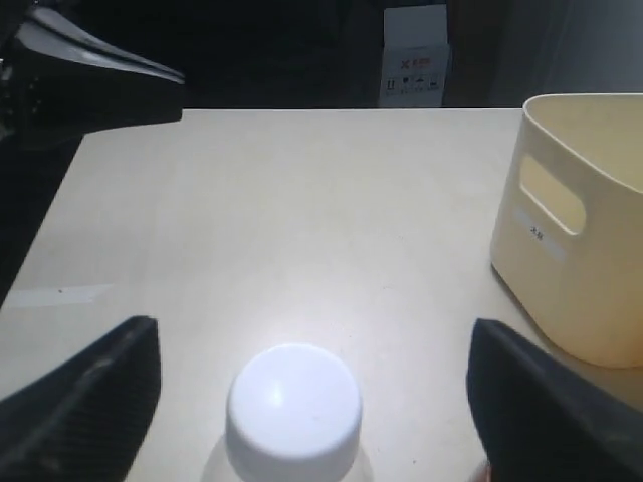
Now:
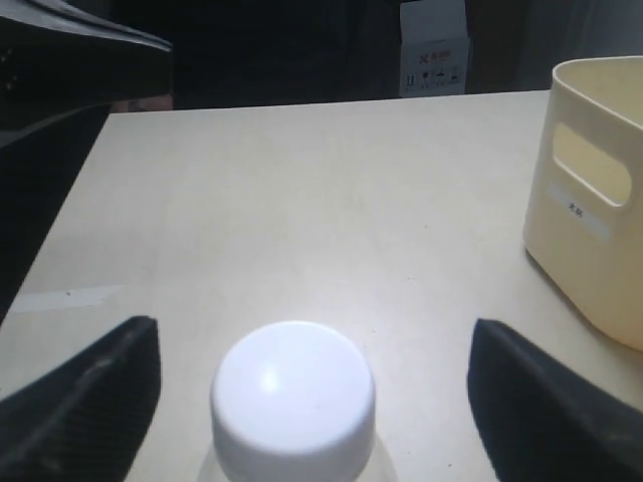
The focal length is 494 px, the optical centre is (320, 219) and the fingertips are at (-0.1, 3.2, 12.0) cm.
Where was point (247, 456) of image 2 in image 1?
[259, 459]
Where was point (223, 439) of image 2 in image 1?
[238, 444]
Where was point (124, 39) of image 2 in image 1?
[141, 72]
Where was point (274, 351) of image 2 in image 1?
[280, 371]
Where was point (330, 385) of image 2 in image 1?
[325, 400]
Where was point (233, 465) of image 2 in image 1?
[247, 466]
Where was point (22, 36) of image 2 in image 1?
[50, 68]
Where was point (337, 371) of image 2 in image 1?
[331, 388]
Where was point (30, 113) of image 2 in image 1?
[50, 135]
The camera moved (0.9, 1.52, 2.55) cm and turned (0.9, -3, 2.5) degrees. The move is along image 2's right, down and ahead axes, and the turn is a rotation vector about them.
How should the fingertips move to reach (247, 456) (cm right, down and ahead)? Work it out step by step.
In image 1: (259, 459)
Lens distortion: small
Without the rotation = (259, 459) rotated by (-0.9, 3, -2.5) degrees = (295, 469)
Parallax in x = 295 − 247 = 48 px
Pixels from centre = 295 − 320 = -25 px
Depth = (focal length × move right − pixels from centre × move ahead) / parallax = (494 × 0.9 − (-25) × 2.55) / 48 = (444.6 − (-63.75)) / 48 = 508.35 / 48 = 10.6 cm
Right of the camera = (x − centre x) × depth / focal length = (247 − 320) × 10.6 / 494 = -1.6 cm
Down from the camera = (y − centre y) × depth / focal length = (456 − 219) × 10.6 / 494 = 5.1 cm
From the fingertips = (right, down, depth) − fingertips = (-1.6, 5.1, 10.6) − (-0.1, 3.2, 12.0) = (-1.5, 1.9, -1.4) cm
Between the fingers? maybe
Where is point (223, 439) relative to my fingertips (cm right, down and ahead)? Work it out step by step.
In image 1: (238, 444)
Lens distortion: small
Without the rotation = (238, 444) rotated by (-0.9, 3, -2.5) degrees = (274, 455)
Parallax in x = 274 − 223 = 51 px
Pixels from centre = 274 − 320 = -46 px
Depth = (focal length × move right − pixels from centre × move ahead) / parallax = (494 × 0.9 − (-46) × 2.55) / 51 = (444.6 − (-117.3)) / 51 = 561.9 / 51 = 11.0 cm
Right of the camera = (x − centre x) × depth / focal length = (223 − 320) × 11.0 / 494 = -2.2 cm
Down from the camera = (y − centre y) × depth / focal length = (439 − 219) × 11.0 / 494 = 4.9 cm
From the fingertips = (right, down, depth) − fingertips = (-2.2, 4.9, 11.0) − (-0.1, 3.2, 12.0) = (-2.1, 1.7, -1.0) cm
Between the fingers? maybe
